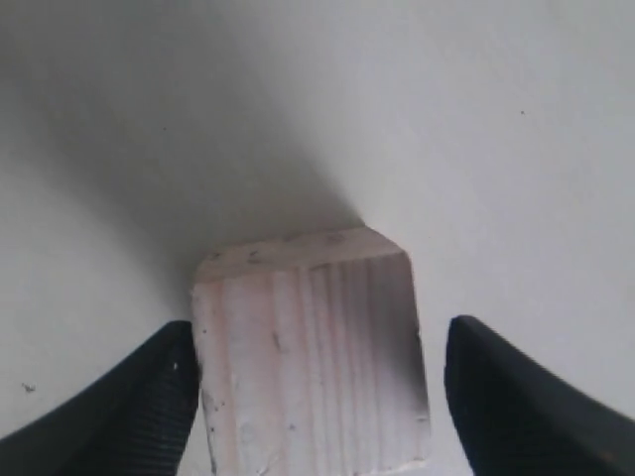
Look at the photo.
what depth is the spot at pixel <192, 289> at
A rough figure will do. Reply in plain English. The camera is separated from the spot at pixel <192, 289> by 105 mm.
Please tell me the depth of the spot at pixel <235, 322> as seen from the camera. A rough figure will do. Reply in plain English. Seen from the camera, the spot at pixel <235, 322> lies at a depth of 105 mm.
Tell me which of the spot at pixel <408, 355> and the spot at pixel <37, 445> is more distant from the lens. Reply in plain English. Between the spot at pixel <408, 355> and the spot at pixel <37, 445>, the object deeper in the scene is the spot at pixel <408, 355>.
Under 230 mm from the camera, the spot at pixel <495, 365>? yes
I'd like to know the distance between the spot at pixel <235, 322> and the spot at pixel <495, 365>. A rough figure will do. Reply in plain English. The 3D distance between the spot at pixel <235, 322> and the spot at pixel <495, 365> comes to 52 mm.
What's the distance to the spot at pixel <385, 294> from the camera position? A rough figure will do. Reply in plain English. Looking through the camera, the spot at pixel <385, 294> is about 107 mm away.
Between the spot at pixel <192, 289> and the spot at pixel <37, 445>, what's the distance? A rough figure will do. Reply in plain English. distance from the spot at pixel <192, 289> to the spot at pixel <37, 445> is roughly 43 mm
